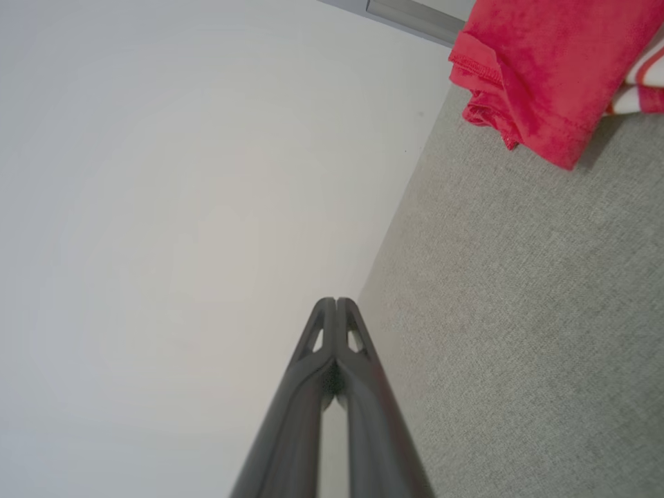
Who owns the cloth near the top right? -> I can't tell from the photo who owns it.
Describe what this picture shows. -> A grey gripper points toward a grey textured surface beside a plain white area, with a soft red cloth and some red-and-white fabric near the top right.
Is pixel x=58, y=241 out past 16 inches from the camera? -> yes
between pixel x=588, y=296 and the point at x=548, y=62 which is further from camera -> the point at x=548, y=62
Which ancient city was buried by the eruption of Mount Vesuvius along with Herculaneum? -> Pompeii
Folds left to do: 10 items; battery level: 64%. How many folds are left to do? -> 10 items
